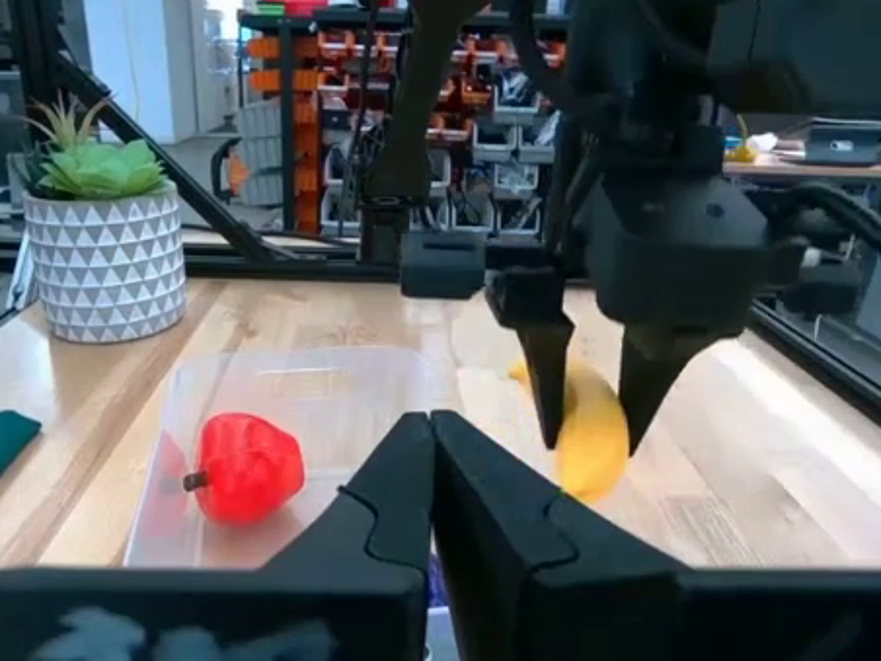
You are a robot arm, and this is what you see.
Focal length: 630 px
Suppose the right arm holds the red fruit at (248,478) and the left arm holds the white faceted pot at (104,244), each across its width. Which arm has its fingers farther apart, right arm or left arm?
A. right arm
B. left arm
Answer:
B
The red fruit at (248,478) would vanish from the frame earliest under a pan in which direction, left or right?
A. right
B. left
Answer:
A
